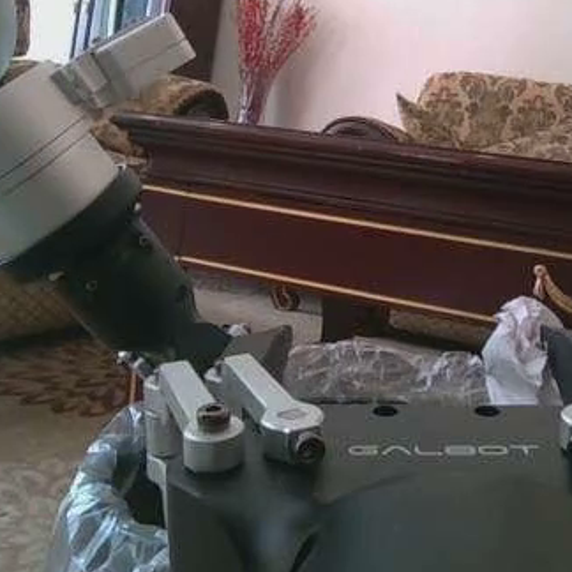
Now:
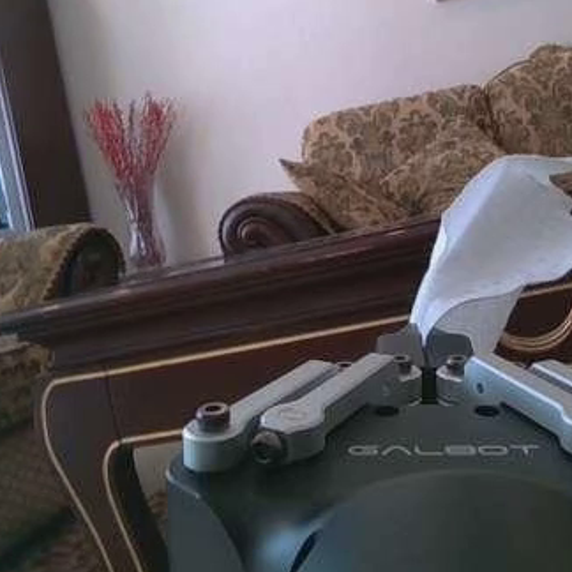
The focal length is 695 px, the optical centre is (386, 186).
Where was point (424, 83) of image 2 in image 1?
[558, 74]
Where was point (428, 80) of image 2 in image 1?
[562, 72]
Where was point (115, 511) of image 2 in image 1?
hidden
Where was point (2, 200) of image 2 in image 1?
hidden
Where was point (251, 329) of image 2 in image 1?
[326, 200]
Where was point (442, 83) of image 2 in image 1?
out of view
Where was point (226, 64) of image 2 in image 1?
out of view
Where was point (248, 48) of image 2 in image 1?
out of view
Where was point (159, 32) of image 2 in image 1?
out of view
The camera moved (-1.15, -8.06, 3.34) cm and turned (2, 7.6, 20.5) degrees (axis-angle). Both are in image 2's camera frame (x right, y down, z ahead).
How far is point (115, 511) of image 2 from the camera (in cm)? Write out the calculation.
Same point in image 1: hidden, so can't triangulate
Depth ≈ 91.6 cm
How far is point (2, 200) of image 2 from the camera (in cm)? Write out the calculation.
Same point in image 1: hidden, so can't triangulate
Depth ≈ 297.1 cm
